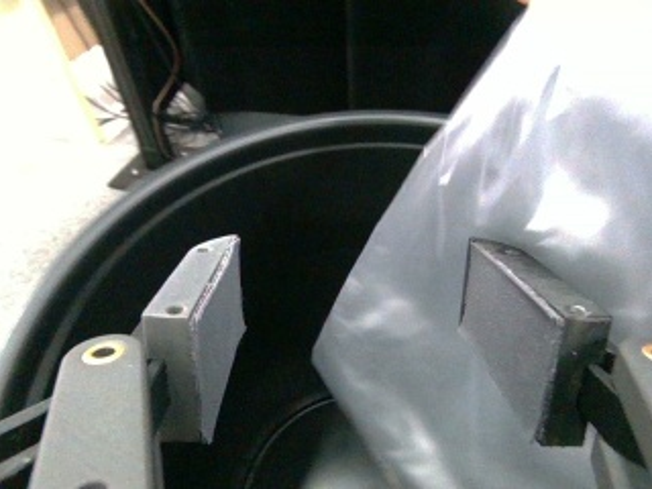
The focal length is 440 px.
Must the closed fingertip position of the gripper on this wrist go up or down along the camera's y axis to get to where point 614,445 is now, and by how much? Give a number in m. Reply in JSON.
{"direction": "down", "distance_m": 0.021}

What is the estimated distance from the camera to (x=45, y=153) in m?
1.851

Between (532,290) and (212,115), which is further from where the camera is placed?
(212,115)

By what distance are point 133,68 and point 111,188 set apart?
484 millimetres

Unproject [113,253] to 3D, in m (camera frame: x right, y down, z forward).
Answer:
(-0.086, 0.004, 0.176)

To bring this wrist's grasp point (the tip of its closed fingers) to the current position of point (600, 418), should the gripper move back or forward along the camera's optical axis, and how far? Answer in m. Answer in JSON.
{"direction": "back", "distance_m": 0.047}

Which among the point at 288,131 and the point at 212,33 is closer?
the point at 288,131

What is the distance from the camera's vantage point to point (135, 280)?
0.609ft

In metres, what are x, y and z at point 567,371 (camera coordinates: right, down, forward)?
(0.038, 0.020, 0.070)

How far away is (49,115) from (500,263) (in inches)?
87.69

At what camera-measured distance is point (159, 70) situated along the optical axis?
4.933 feet

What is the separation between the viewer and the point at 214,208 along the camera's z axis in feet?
0.688

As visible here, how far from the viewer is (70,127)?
6.158 ft

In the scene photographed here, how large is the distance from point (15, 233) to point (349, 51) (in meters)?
1.305

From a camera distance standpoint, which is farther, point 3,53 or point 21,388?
point 3,53

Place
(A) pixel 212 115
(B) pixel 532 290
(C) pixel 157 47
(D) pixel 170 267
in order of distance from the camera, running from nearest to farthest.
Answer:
1. (B) pixel 532 290
2. (D) pixel 170 267
3. (C) pixel 157 47
4. (A) pixel 212 115

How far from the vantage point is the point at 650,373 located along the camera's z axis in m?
0.059

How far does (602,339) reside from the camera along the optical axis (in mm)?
68

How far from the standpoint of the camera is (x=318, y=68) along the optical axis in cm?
133.1

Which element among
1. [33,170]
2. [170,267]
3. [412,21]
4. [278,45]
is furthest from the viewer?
[33,170]

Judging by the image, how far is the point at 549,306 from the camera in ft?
0.234

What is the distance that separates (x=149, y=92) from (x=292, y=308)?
1.489 m

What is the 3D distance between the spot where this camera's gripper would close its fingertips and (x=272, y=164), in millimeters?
116

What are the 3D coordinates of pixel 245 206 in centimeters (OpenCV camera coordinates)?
(-4.0, -1.9, 21.8)

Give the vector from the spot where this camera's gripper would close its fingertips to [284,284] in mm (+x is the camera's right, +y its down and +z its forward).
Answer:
(-30, 15, 134)

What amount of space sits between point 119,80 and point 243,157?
146.7 cm

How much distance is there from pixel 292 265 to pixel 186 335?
173 millimetres
